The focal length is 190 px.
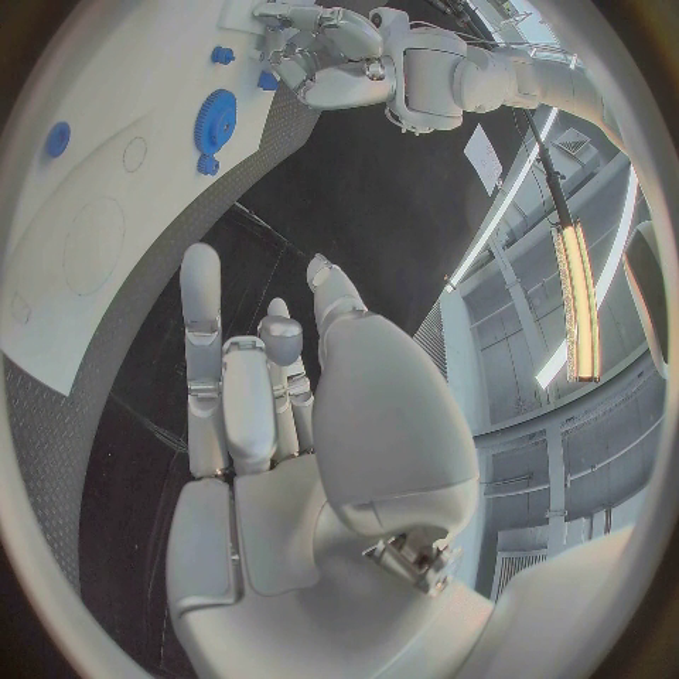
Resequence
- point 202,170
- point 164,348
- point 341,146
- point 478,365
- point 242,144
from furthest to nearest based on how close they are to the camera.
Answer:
point 478,365 > point 341,146 > point 164,348 > point 242,144 > point 202,170

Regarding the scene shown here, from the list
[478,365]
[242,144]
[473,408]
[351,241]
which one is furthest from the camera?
[478,365]

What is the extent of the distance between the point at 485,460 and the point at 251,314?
252.2 cm

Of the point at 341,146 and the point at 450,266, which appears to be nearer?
the point at 341,146

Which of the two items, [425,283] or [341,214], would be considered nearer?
[341,214]

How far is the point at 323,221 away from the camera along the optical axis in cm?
87.2

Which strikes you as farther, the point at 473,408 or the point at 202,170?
the point at 473,408

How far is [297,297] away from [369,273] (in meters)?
0.428

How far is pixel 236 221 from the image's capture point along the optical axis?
722 millimetres

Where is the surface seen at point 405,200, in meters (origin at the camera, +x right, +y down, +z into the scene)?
(0.369, -0.572, 0.842)

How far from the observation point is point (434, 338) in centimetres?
169.3

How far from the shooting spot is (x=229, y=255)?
27.50 inches

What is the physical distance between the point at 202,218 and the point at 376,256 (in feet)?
2.923

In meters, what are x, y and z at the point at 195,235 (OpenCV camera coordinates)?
(-0.212, -0.127, 0.231)

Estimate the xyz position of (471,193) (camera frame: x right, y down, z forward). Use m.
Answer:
(0.801, -0.678, 0.809)

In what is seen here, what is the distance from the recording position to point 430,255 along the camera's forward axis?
988 mm

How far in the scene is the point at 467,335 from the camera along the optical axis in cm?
224.9

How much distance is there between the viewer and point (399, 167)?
2.508 ft

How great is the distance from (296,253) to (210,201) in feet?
2.194

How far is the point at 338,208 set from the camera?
33.46 inches

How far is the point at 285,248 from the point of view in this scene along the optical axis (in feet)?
2.778

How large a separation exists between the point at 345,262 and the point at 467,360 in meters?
1.965

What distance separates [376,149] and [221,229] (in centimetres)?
76.9
